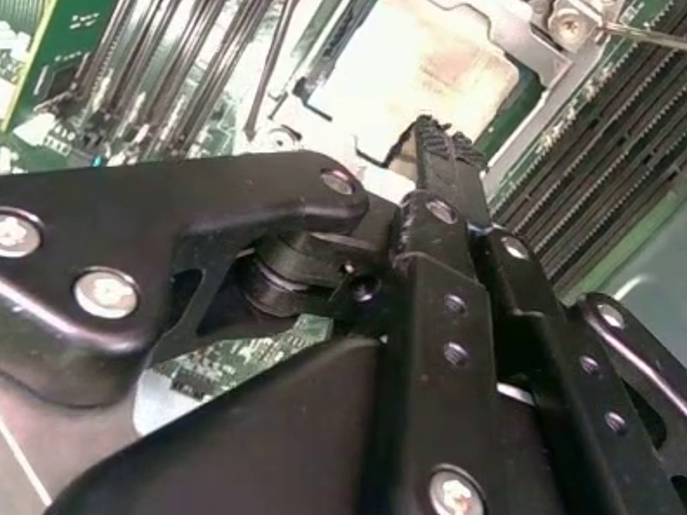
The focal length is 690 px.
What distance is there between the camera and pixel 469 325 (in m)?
0.090

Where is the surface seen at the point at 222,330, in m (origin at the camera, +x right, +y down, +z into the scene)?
(-0.018, 0.011, 0.105)

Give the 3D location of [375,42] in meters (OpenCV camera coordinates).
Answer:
(0.008, -0.055, 0.172)

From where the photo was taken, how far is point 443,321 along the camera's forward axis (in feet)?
0.288

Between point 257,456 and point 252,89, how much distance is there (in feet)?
0.454

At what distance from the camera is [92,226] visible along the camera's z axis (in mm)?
78

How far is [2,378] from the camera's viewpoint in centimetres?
6.9

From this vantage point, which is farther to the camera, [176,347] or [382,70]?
[382,70]

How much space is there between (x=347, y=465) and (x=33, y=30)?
0.532 feet

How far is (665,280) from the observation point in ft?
0.653

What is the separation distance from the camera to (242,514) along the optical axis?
0.061 metres

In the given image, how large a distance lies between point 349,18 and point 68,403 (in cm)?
12.9

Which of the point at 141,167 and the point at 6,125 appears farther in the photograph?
the point at 6,125

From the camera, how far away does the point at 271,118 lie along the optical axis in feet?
0.622

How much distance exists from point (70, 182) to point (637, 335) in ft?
0.306

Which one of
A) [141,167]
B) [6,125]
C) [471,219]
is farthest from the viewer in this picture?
[6,125]

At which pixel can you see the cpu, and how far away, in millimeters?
(406, 71), 176 millimeters

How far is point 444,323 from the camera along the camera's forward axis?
0.088m
